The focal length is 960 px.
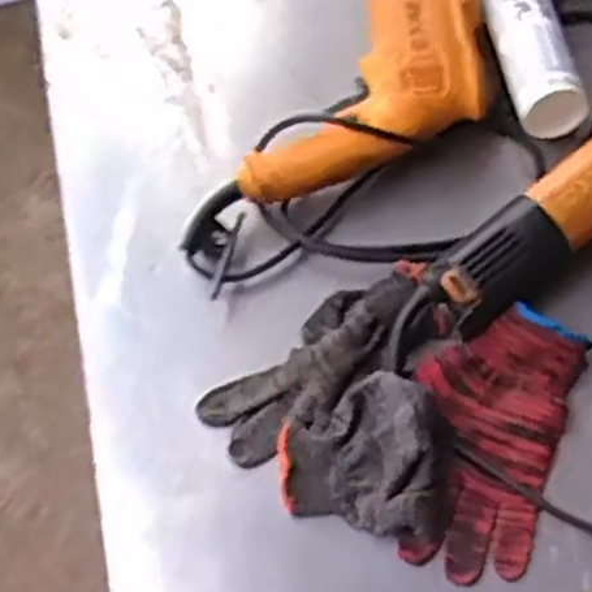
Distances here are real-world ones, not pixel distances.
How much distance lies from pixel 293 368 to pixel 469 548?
176 mm

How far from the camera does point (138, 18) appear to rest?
0.874 m

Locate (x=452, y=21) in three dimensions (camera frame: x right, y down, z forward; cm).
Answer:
(11.9, -20.7, 74.8)

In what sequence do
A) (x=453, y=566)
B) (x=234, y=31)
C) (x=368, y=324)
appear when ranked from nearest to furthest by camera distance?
(x=453, y=566), (x=368, y=324), (x=234, y=31)

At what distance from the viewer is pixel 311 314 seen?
2.391 ft

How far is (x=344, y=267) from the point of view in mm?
743

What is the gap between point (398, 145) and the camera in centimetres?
72.6

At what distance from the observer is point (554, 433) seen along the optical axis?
64.5 cm

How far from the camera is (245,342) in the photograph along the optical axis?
727 millimetres

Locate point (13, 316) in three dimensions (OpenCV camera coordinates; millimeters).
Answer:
(-459, 38, 1634)

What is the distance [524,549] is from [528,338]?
14.5 centimetres

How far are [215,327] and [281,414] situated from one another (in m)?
0.095

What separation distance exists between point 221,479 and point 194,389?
72 mm

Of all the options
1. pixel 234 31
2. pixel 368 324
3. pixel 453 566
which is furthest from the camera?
pixel 234 31

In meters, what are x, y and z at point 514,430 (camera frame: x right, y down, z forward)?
(0.150, 0.092, 0.647)

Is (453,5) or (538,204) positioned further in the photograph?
(453,5)

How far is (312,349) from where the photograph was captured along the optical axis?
687 millimetres

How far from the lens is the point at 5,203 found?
1.688 metres

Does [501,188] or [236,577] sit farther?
[501,188]

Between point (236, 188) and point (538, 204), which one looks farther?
point (236, 188)

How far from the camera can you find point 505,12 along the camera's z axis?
758 millimetres

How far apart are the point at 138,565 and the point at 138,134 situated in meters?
0.351

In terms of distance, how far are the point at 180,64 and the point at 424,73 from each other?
0.737ft
